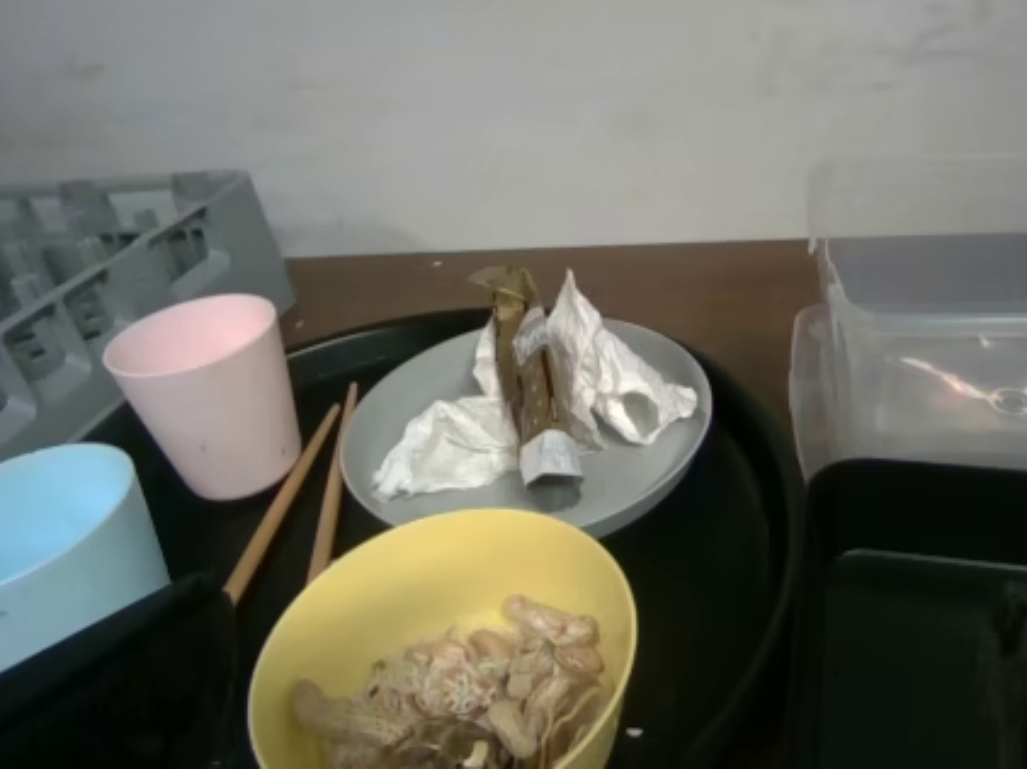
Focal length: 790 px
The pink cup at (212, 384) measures 6.8 cm across.
